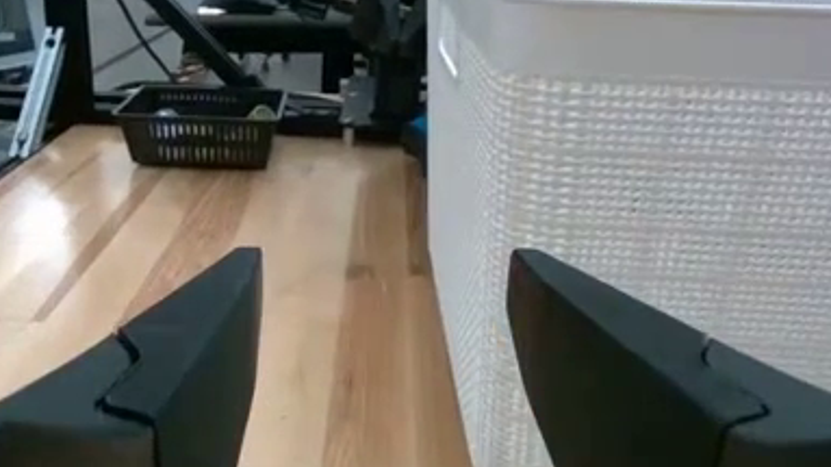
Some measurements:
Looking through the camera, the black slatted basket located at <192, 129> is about sixty-five centimetres away.
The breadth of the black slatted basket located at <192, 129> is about fourteen centimetres.
